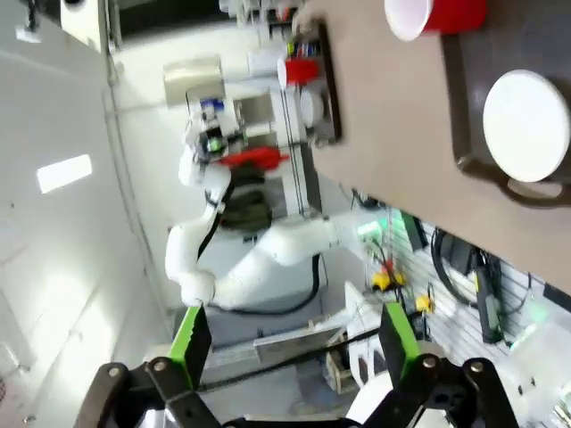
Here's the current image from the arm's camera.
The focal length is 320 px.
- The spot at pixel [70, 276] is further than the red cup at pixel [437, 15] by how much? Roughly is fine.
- The gap is 2.0 metres.
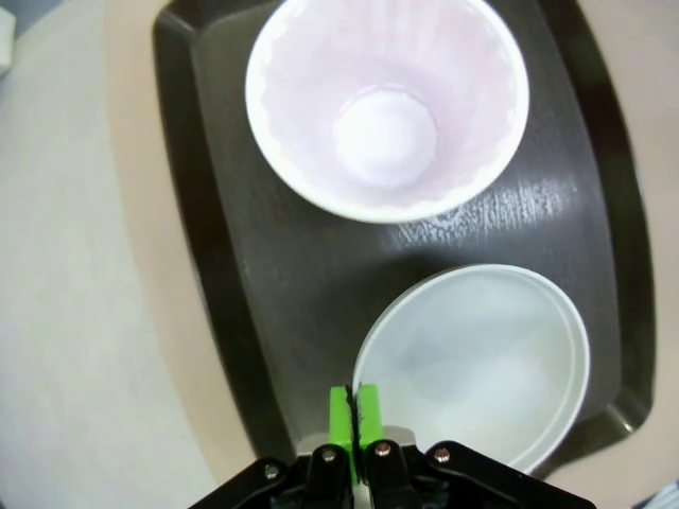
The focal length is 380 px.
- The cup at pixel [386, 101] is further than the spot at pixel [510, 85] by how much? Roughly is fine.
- The gap is 0.1 metres.
